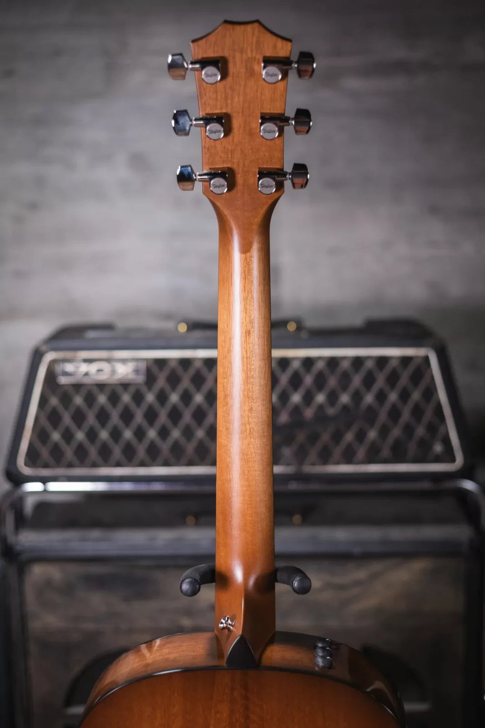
Input: Distance from camera: which is greater, the vox amplifier located at (174, 404) or the headstock crown shape?
Output: the vox amplifier
Input: How long is the headstock crown shape in reality? (Unit: centimetres) A rough figure will do.
Output: about 20 centimetres
Input: In the real world, how long is the vox amplifier located at (174, 404)? (Unit: centimetres) A rough figure will do.
Output: about 62 centimetres
Input: So which is further, the guitar stand located at (209, 578) or the amp head trim?
Output: the amp head trim
